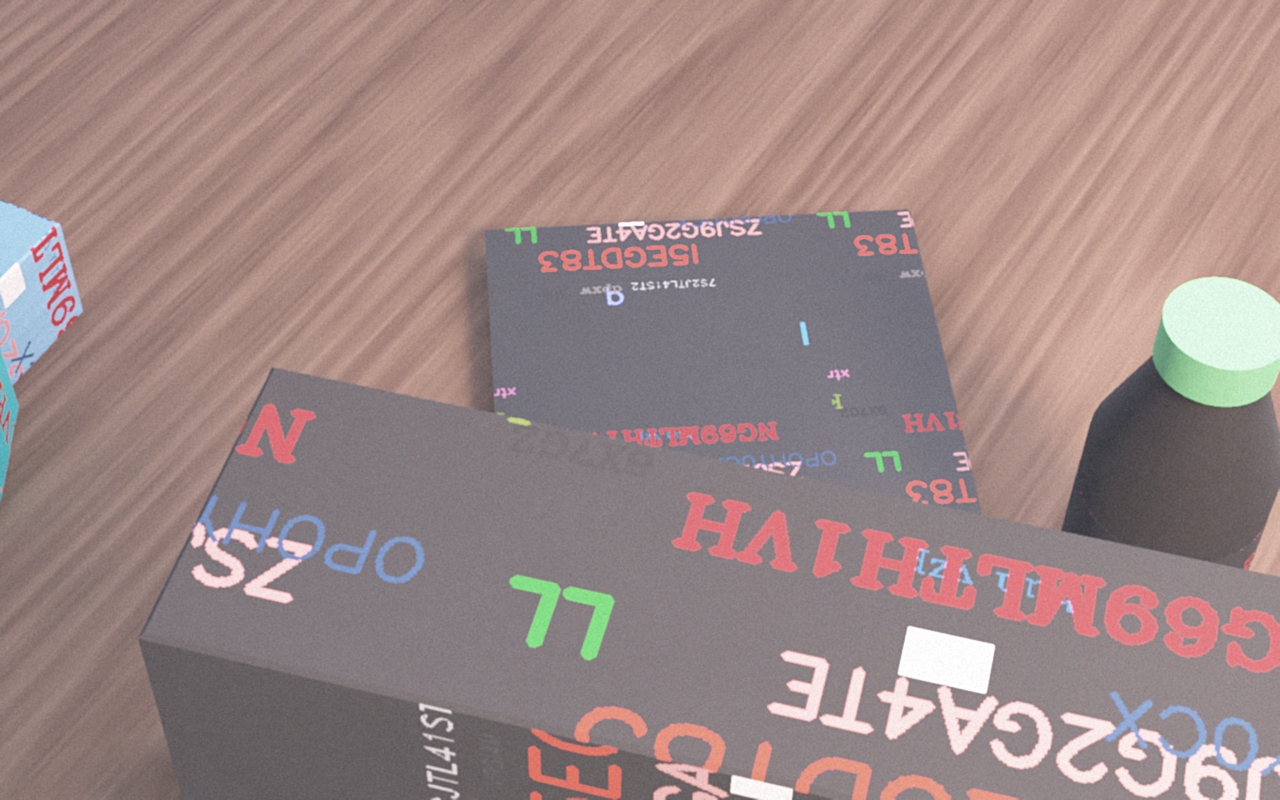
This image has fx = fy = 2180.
- excess range of pixel 617,425 relative to pixel 398,422: 35 centimeters
- viewer distance to pixel 691,541: 31 centimeters
- camera depth of pixel 876,579: 31 centimeters
- depth reading for pixel 295,411: 32 centimeters
